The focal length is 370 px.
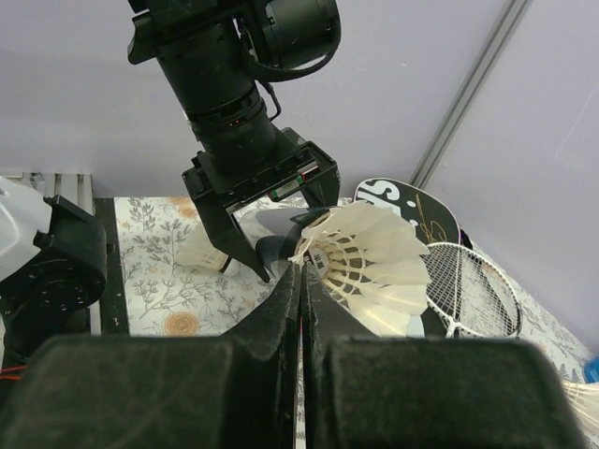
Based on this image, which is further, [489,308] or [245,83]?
[489,308]

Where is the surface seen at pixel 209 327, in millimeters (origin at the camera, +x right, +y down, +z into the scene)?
(-112, 118, 434)

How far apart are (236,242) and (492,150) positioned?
68.0 cm

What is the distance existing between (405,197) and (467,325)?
1.142 ft

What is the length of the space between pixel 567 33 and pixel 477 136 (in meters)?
0.228

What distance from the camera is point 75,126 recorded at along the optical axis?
0.536 metres

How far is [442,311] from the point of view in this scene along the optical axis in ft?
1.806

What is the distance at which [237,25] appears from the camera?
24.0cm

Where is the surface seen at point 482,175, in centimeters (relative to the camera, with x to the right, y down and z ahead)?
(39.0, -11.6, 79.4)

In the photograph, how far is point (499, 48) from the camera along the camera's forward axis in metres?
0.732

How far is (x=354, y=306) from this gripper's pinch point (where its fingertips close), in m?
0.040

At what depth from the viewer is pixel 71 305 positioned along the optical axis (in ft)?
0.968

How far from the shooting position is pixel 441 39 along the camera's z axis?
27.25 inches

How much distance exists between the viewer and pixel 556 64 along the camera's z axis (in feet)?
2.135

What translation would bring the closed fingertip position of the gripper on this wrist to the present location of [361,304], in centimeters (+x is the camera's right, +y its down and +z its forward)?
(3.0, 1.7, 2.5)

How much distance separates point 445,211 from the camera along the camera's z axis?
2.741 feet

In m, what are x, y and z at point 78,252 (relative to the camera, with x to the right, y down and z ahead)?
(-0.177, 0.019, 0.286)

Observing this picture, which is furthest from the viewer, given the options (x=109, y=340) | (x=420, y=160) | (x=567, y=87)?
(x=420, y=160)

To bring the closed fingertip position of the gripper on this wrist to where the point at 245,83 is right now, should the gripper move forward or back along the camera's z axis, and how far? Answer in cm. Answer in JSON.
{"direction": "forward", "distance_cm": 10.3}

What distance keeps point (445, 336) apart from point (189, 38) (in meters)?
0.483

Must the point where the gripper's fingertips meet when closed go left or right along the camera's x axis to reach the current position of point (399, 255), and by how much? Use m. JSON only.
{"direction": "right", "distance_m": 0.047}

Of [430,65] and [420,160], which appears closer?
[430,65]

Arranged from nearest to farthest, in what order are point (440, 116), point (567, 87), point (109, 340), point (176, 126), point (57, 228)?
point (109, 340) → point (57, 228) → point (176, 126) → point (567, 87) → point (440, 116)

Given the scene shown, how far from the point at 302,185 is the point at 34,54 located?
428mm

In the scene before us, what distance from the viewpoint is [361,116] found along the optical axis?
740mm

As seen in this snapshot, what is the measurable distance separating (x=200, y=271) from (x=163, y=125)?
0.839ft
